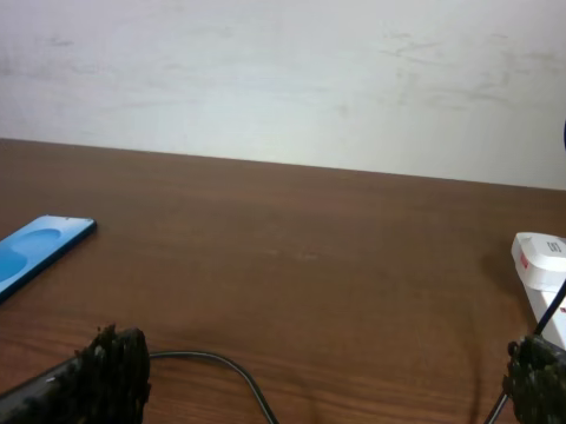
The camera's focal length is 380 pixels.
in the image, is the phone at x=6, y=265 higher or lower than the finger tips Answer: Higher.
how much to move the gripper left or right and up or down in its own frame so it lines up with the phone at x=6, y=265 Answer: Left: 32.6 centimeters / down: 13.3 centimeters.
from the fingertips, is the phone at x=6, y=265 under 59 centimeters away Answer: Yes.
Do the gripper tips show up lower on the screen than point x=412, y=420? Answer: No.
